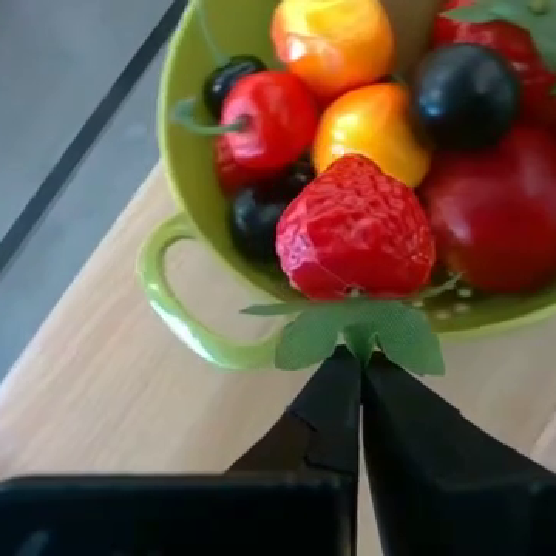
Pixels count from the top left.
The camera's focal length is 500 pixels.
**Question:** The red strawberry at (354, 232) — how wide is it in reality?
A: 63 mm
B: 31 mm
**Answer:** B

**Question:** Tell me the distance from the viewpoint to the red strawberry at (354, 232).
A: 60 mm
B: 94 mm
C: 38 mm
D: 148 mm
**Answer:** B

